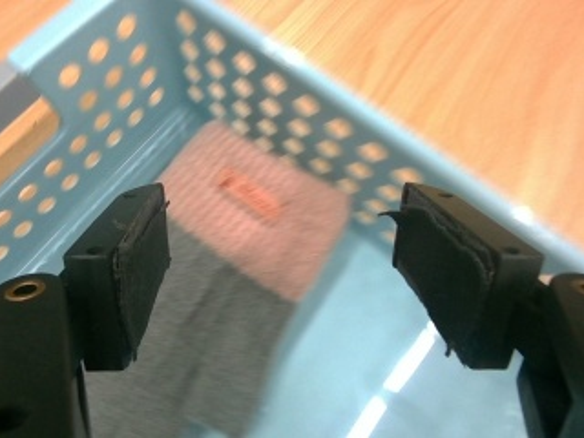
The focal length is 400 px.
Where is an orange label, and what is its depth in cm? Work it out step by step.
Location: (238, 187)
Opposite edges: (219, 173), (278, 213)
Apparent span = sqrt((278 - 219)^2 + (213 - 173)^2) = 71 px
Physical span: about 3.9 cm
Distance from the camera = focal length * physical span / apparent span = 400 * 3.9 / 71 = 22.0 cm
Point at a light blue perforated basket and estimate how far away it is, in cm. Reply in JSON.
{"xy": [143, 68], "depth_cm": 18.0}
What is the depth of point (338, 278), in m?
0.20
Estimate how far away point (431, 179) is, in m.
0.14
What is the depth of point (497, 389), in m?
0.19
